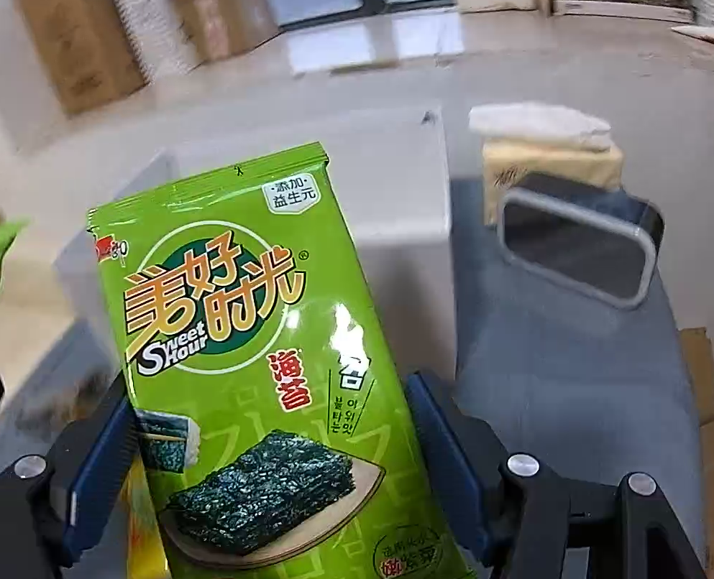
Work out how far pixel x=12, y=269 is from pixel x=327, y=270. In m, please. A rough figure will do. Digits only.

1.17

Judging by depth only, is pixel x=388, y=280 nearer to the viewer than pixel x=12, y=269? (Y/N)

Y.

What's the distance to pixel x=418, y=64 from the camera position? In m, please. A rough figure will do. Digits only.

0.49

Of the two, pixel x=50, y=505 and pixel x=9, y=54, which one is farther back?

pixel x=9, y=54

Can you see whether pixel x=327, y=270 or pixel x=489, y=284 is farther from the camera?

pixel x=489, y=284

In three-dimensional space, how far apart are pixel x=50, y=505 and pixel x=388, y=280? In m, please. A rough figure will do. Digits only.

0.20

Distance, pixel x=418, y=64 to pixel x=9, y=54? In m, please. A rough figure will do. Digits only.

0.91

